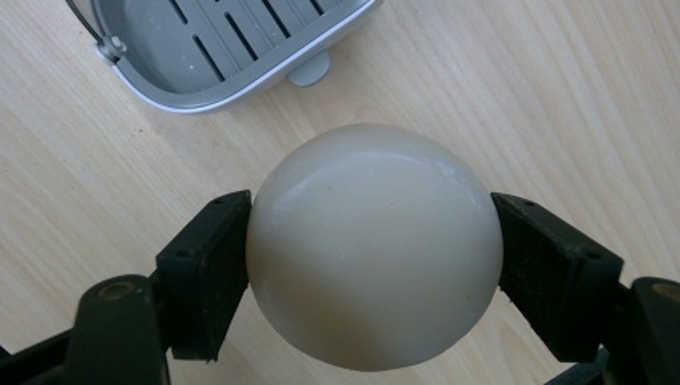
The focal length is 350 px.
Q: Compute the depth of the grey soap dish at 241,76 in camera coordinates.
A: 0.143 metres or so.
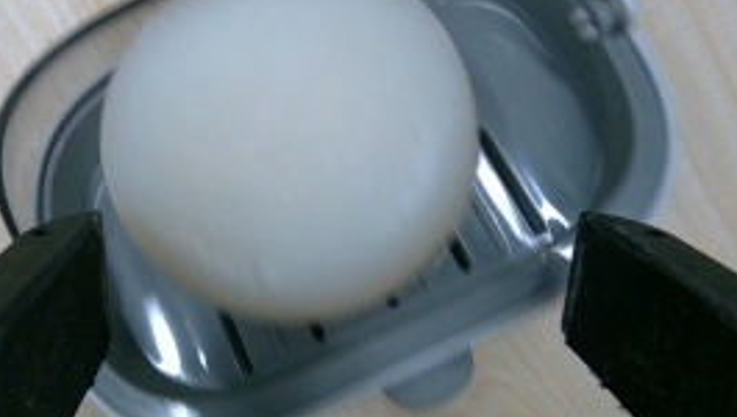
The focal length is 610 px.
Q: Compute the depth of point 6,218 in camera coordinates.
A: 0.157 metres or so.
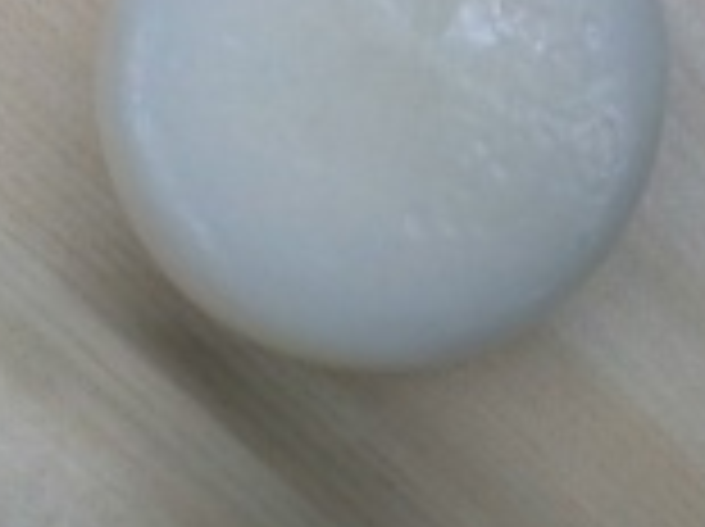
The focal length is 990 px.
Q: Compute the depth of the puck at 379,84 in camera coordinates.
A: 0.108 metres or so.
